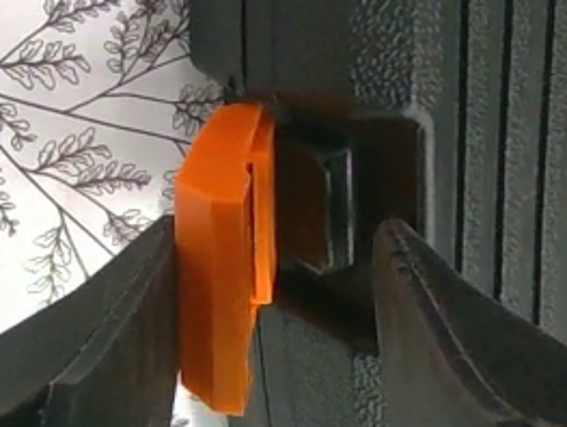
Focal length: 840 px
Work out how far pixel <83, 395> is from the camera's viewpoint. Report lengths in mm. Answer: The z-distance from the camera to pixel <83, 395> is 81 millimeters.
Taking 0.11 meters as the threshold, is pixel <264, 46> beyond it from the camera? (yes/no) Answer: Yes
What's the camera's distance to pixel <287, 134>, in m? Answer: The range from the camera to pixel <287, 134> is 0.15 meters.
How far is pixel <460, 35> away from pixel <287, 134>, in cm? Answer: The vector from pixel <460, 35> to pixel <287, 134> has a length of 4 centimeters.
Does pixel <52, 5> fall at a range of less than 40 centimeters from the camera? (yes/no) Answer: Yes
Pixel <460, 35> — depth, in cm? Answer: Looking through the camera, pixel <460, 35> is about 14 centimeters away.
